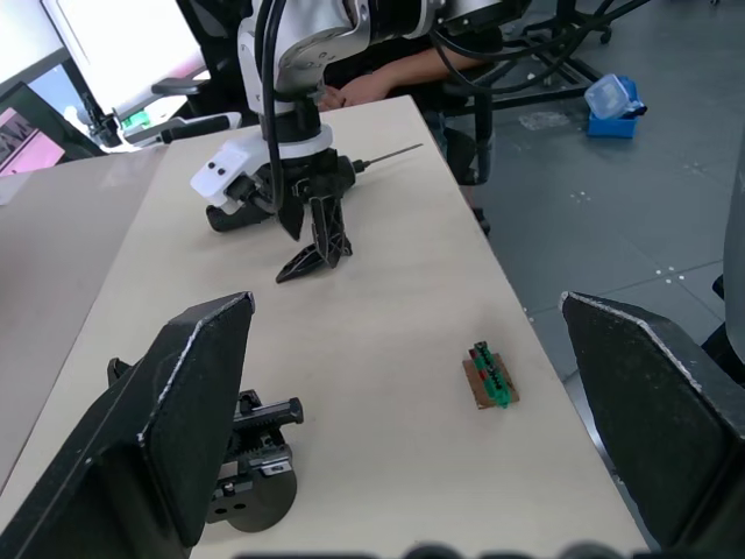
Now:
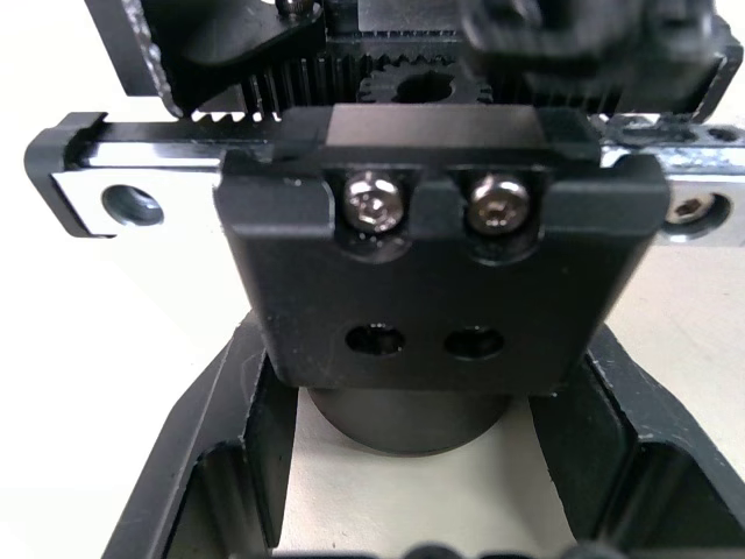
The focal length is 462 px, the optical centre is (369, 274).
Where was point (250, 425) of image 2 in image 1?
on the gripper
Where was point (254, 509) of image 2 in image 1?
on the gripper
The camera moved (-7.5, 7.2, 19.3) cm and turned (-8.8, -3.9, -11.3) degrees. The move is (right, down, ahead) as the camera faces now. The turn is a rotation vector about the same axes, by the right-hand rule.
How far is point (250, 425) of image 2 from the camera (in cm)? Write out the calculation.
Same point in image 1: it moves with the camera, so can't triangulate
Depth ≈ 6.1 cm
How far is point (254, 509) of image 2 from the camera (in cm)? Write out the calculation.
Same point in image 1: it moves with the camera, so can't triangulate
Depth ≈ 6.5 cm
